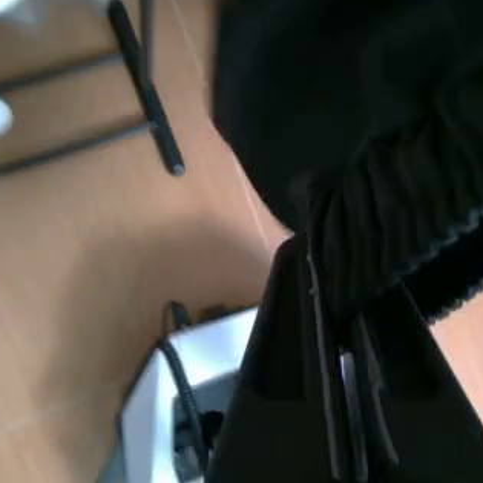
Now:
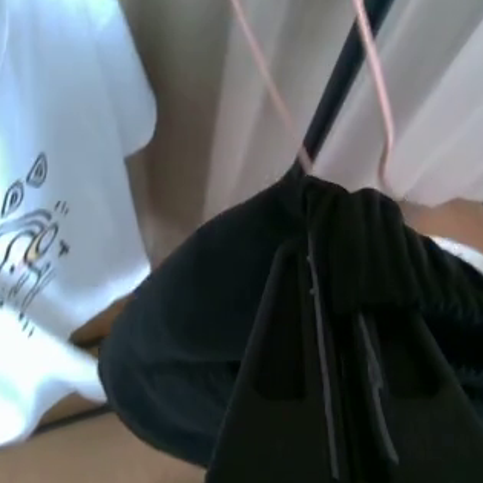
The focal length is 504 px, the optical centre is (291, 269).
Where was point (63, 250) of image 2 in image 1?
out of view
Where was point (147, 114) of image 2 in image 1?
out of view
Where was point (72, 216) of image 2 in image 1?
out of view
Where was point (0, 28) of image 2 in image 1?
out of view
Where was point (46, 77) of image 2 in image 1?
out of view
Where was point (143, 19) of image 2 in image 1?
out of view
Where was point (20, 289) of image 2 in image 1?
out of view
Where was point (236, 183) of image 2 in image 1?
out of view
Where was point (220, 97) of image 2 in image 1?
out of view
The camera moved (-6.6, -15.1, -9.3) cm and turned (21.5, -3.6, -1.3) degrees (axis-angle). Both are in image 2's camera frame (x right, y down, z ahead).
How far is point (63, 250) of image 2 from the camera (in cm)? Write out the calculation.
Same point in image 1: out of view, so can't triangulate
Estimated depth ≈ 62.8 cm
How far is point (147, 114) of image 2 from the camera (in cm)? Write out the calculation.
Same point in image 1: out of view, so can't triangulate
Estimated depth ≈ 63.2 cm
